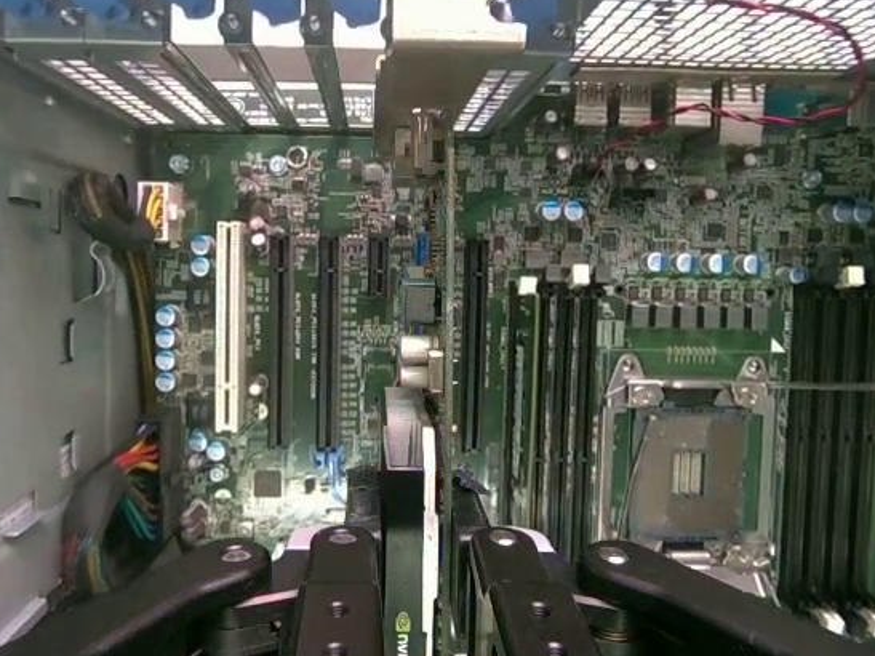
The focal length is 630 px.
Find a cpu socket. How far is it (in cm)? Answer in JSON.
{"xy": [687, 468], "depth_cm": 27.3}
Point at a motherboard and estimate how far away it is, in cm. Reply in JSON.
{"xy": [354, 205], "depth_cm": 26.7}
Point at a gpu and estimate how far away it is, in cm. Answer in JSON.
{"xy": [407, 455], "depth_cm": 13.6}
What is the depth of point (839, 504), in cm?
27.2
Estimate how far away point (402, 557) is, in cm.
12.7
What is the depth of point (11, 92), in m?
0.172
